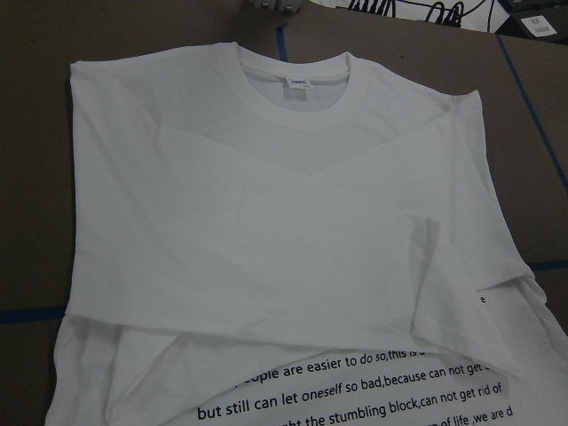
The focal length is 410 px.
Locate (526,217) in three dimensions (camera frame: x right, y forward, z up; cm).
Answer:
(31.5, 53.7, -0.3)

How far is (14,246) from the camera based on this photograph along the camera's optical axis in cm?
34.0

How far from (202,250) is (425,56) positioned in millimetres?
455

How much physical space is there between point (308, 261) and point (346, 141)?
6.57 inches

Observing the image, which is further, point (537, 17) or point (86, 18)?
point (537, 17)

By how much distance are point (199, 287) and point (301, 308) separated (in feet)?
0.318

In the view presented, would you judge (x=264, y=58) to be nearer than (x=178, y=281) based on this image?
No

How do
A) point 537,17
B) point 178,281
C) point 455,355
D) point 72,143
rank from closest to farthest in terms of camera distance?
point 178,281, point 72,143, point 455,355, point 537,17

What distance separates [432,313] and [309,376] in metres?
0.145

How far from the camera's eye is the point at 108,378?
320mm

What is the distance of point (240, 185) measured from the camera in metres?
0.428

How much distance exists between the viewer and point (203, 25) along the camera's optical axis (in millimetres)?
505

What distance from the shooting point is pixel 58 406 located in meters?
0.302

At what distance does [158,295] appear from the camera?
35.6 cm

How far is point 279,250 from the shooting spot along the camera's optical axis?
40.9 centimetres

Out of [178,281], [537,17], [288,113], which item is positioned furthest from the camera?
[537,17]

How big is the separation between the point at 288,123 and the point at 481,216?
0.868 ft

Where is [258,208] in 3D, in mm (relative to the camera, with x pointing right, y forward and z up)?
(-26, 423, 8)

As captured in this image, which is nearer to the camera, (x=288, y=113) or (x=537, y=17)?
(x=288, y=113)

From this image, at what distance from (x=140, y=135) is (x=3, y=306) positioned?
195 mm

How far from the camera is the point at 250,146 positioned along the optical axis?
452 millimetres

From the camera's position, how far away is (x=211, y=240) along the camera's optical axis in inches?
15.46

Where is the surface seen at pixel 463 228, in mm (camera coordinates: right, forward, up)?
(215, 495, -16)
